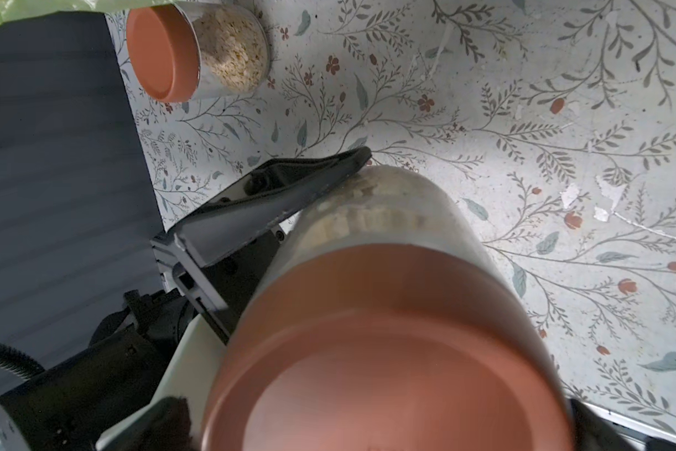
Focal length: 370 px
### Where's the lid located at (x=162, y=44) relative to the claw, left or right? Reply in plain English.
Horizontally, the lid located at (x=162, y=44) is offset from the gripper to the left.

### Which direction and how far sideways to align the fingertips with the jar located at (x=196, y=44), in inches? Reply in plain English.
In the left-right direction, the jar located at (x=196, y=44) is displaced from the claw by 6.3 in left.

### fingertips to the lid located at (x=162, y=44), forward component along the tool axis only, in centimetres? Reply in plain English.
To be level with the lid located at (x=162, y=44), the gripper must still advance 28.2 cm.

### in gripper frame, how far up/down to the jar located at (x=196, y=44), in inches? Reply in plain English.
The up/down offset of the jar located at (x=196, y=44) from the tool axis, in the gripper frame, is 2.4 in up.

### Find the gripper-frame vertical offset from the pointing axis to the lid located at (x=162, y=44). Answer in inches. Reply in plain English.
The TCP, moving up or down in the tool frame to center on the lid located at (x=162, y=44), needs to go 2.4 in up.

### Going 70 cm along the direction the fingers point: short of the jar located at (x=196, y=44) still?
No

